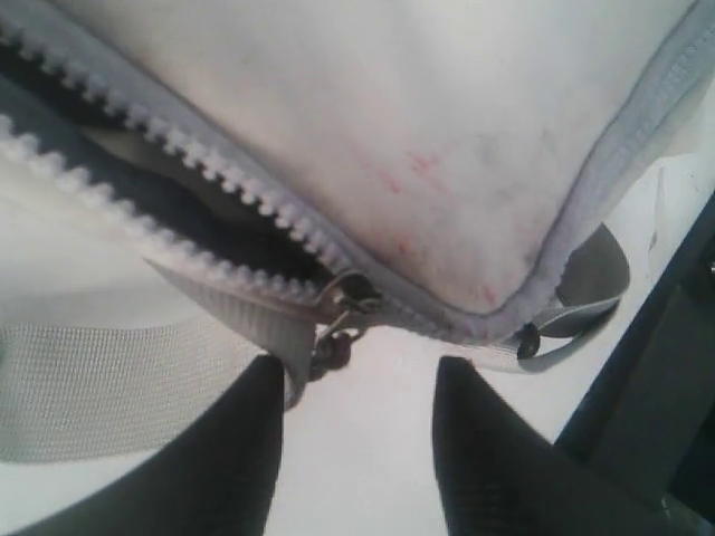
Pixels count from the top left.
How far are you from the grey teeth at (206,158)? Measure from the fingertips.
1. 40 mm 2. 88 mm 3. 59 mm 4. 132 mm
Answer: 3
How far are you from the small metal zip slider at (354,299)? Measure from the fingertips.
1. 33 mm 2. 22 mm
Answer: 2
